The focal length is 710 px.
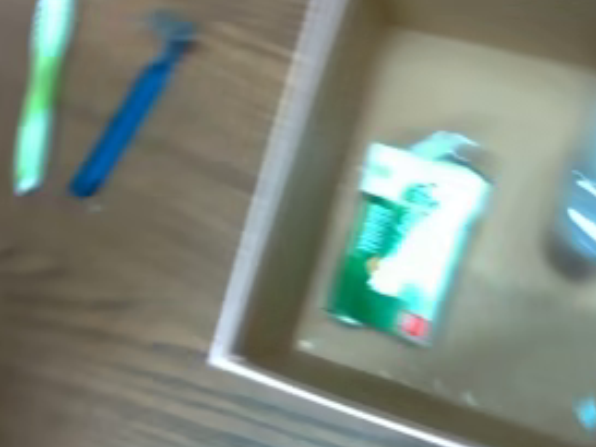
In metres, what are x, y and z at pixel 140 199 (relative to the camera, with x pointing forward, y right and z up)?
(0.413, -0.088, 0.013)

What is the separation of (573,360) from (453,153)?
0.398 ft

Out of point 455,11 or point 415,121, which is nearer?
point 455,11

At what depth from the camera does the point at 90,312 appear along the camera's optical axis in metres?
0.412

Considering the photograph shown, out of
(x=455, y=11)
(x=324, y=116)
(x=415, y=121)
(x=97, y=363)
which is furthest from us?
(x=97, y=363)

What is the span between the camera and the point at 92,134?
1.406ft

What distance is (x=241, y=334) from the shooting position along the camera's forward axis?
0.937ft

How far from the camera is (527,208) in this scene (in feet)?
1.155

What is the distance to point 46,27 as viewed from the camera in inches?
17.57

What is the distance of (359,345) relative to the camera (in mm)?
366

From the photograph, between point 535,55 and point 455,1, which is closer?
point 455,1

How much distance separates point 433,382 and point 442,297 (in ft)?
0.143

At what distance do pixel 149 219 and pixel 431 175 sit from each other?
16.5 cm

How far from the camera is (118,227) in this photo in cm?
41.5

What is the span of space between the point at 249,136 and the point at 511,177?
144 millimetres

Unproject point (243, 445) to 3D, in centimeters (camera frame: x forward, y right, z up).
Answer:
(37.5, -2.8, -11.9)

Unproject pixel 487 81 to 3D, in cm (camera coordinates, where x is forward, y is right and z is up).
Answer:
(36.7, 10.0, 7.4)

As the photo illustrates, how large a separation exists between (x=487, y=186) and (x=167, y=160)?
7.19 inches

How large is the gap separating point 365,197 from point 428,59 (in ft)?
0.286

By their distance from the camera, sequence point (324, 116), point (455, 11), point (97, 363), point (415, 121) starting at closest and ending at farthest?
point (324, 116), point (455, 11), point (415, 121), point (97, 363)

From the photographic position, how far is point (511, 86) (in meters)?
0.364

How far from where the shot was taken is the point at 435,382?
1.155 ft
